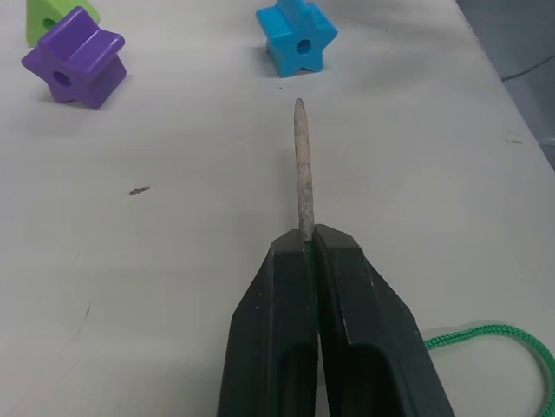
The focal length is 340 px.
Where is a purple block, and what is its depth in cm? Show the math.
Position in the image: (75, 58)
Opposite edges: (52, 93), (105, 31)
Span in pixels = sqrt((105 - 52)**2 + (93 - 31)**2) = 82 px
True span ~ 3.6 cm
Depth = focal length * true span / span in pixels = 340 * 3.6 / 82 = 14.9 cm
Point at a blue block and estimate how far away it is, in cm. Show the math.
Position in the image: (297, 29)
Opposite edges: (267, 46), (332, 24)
Span in pixels = sqrt((332 - 267)**2 + (46 - 24)**2) = 69 px
True span ~ 3.1 cm
Depth = focal length * true span / span in pixels = 340 * 3.1 / 69 = 15.3 cm
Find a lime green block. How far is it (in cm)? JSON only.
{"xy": [45, 13], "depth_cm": 16.6}
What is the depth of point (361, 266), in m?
0.071
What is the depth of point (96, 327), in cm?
9.9
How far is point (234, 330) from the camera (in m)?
0.065
